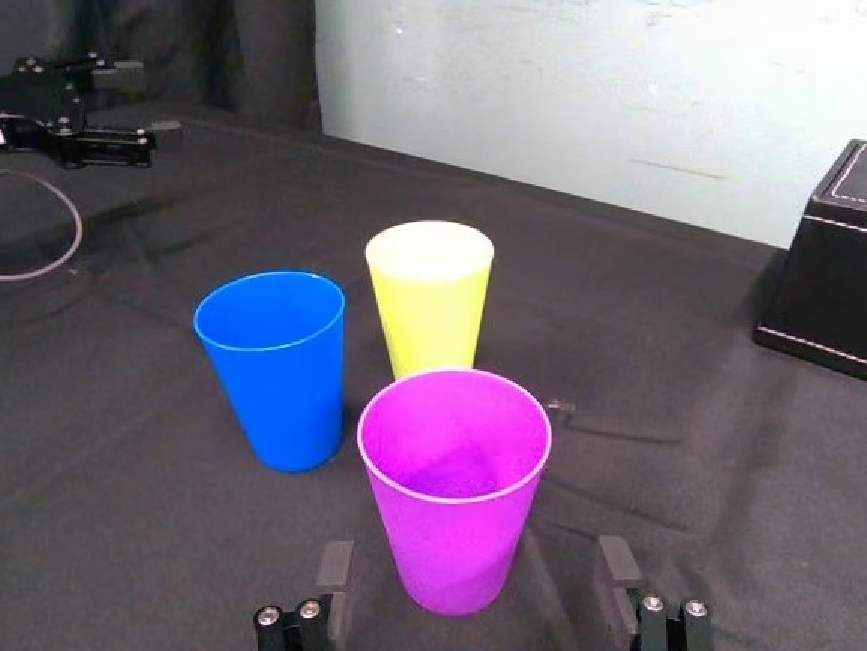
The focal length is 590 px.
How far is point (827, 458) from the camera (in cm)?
29.4
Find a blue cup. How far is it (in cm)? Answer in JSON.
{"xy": [272, 368], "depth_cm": 23.7}
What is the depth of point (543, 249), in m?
0.470
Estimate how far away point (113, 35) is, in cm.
76.0
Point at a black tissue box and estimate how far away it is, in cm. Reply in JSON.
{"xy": [851, 263], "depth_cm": 31.5}
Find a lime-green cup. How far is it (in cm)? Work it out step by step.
Location: (428, 297)
Endpoints: (376, 304), (486, 288)
Apparent span = √((486 − 376)² + (304 − 288)²) = 111 px
Actual span ≈ 5.5 cm
Depth = focal length × actual span ÷ apparent span = 590 × 5.5 ÷ 111 = 29.2 cm
